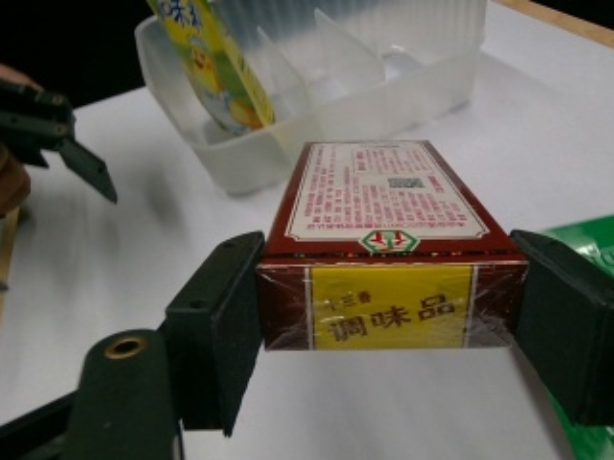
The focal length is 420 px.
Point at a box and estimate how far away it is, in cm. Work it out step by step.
Location: (392, 267)
Opposite edges: (267, 245), (510, 243)
Size in pixels = sqrt((510 - 267)^2 + (245 - 243)^2) = 243 px
Real size ≈ 5.2 cm
Distance from the camera = focal length * real size / size in pixels = 420 * 5.2 / 243 = 9.0 cm
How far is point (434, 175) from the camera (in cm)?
14.9
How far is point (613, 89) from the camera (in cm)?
32.3
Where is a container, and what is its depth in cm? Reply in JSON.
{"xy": [363, 64], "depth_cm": 32.0}
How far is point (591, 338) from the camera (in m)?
0.067
